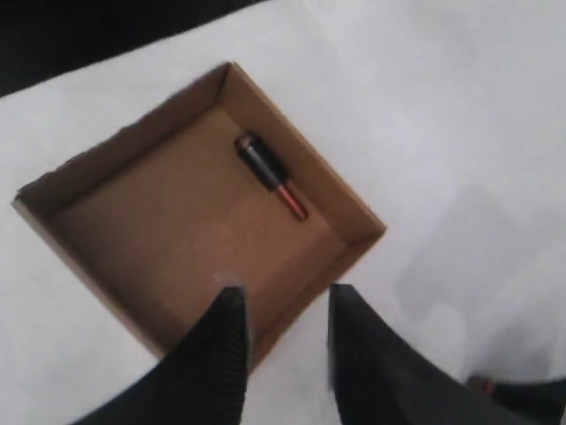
spatial distance the box at column 80, row 240 to the spot at pixel column 221, row 220 (meters) ... 0.08
the box at column 80, row 240 depth from viewpoint (meters) ... 0.26
the spot at pixel column 406, row 245 to the spot at pixel column 23, row 246 straight line (meters) ... 0.24
the spot at pixel column 3, row 355-to-spot at pixel column 406, row 245 depth gap (meters) ... 0.07
